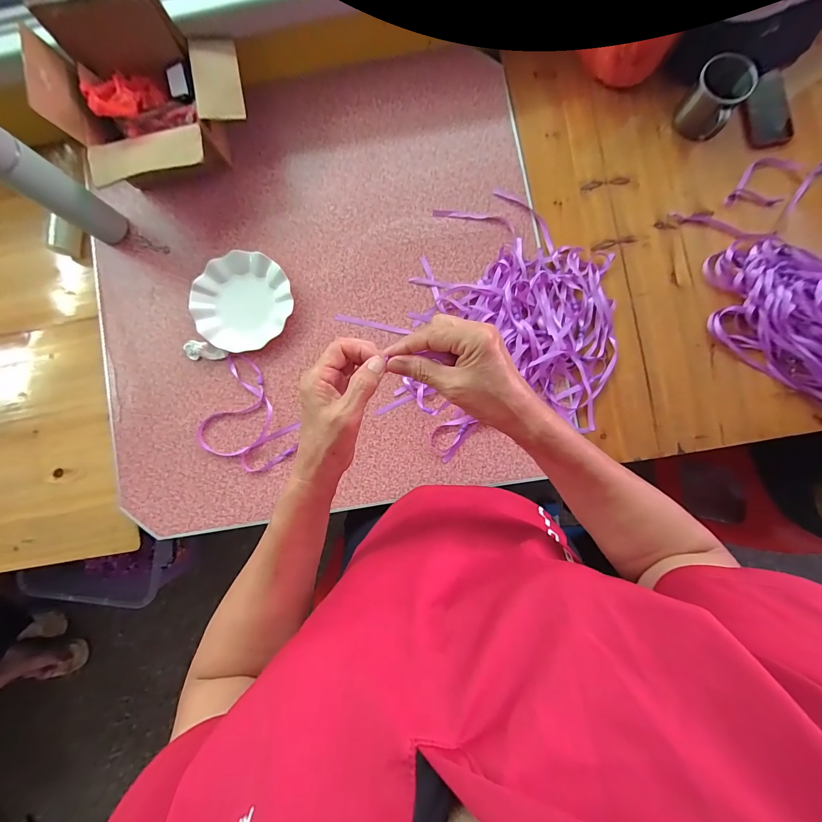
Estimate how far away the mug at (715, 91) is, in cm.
60.6
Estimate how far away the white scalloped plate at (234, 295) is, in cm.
64.8
